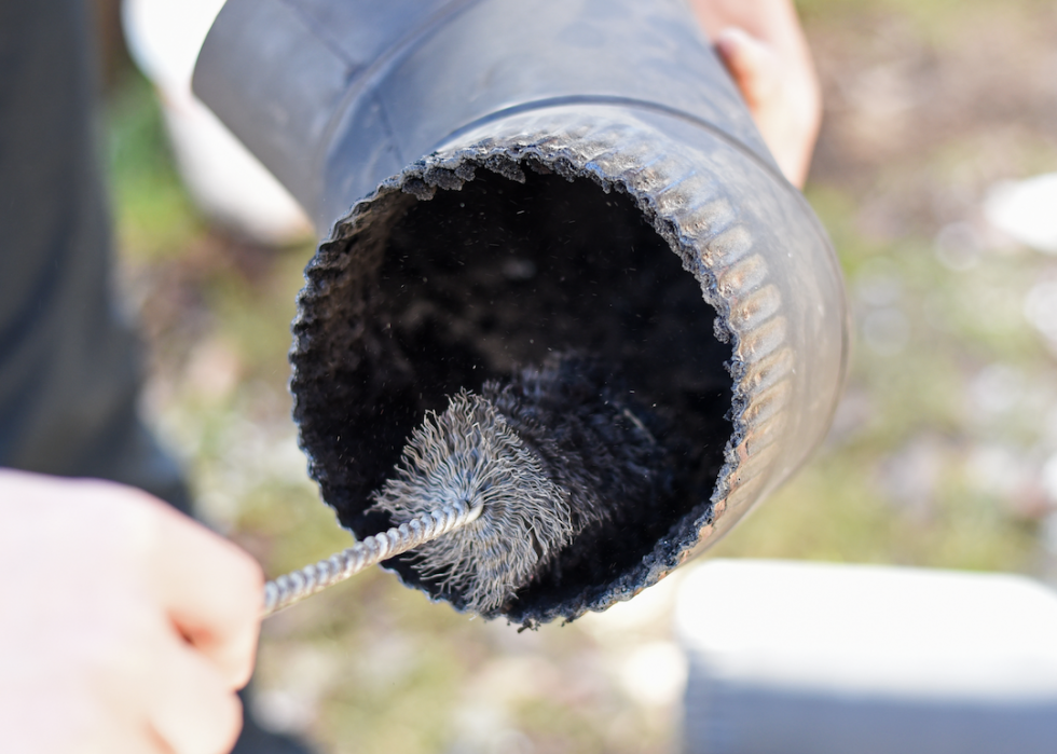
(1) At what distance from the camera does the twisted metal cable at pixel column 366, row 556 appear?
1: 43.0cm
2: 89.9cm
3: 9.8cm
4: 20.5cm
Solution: 1
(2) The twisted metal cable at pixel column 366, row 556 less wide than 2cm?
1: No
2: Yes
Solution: 2
